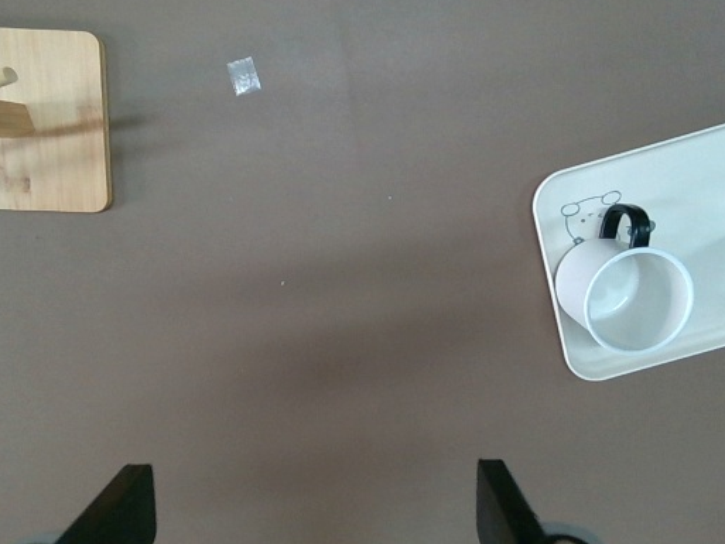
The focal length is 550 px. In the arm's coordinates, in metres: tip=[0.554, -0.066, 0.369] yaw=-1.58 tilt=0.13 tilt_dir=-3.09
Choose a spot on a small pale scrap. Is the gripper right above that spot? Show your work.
Small pale scrap: at (243, 74)
Where the gripper would land: (339, 247)
Gap right in the image ≈ -0.082 m
Gap up in the image ≈ 0.161 m
Image right, in the arm's axes = (cos(yaw), sin(yaw)) = (cos(-1.58), sin(-1.58)) = (-0.009, -1.000)
Image up, in the arm's axes = (-sin(yaw), cos(yaw)) = (1.000, -0.009)
Move = gap right · image right + gap up · image up = -0.082 · (-0.009, -1.000) + 0.161 · (1.000, -0.009) = (0.162, 0.081) m
Target = tip + move = (0.554, -0.066) + (0.162, 0.081) = (0.716, 0.015) m
Distance to move = √(0.162² + 0.081²) = 0.181 m
Lined up (within 0.02 m)? 0.181 ≥ 0.02, so no
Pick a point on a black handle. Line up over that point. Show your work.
Black handle: at (639, 239)
Where the gripper would land: (339, 247)
Gap right in the image ≈ 0.254 m
Gap up in the image ≈ 0.015 m
Image right, in the arm's axes = (cos(yaw), sin(yaw)) = (cos(-1.58), sin(-1.58)) = (-0.009, -1.000)
Image up, in the arm's axes = (-sin(yaw), cos(yaw)) = (1.000, -0.009)
Move = gap right · image right + gap up · image up = 0.254 · (-0.009, -1.000) + 0.015 · (1.000, -0.009) = (0.013, -0.254) m
Target = tip + move = (0.554, -0.066) + (0.013, -0.254) = (0.567, -0.320) m
Distance to move = √(0.013² + (-0.254)²) = 0.254 m
Lined up before moving (within 0.02 m)? 0.254 ≥ 0.02, so no
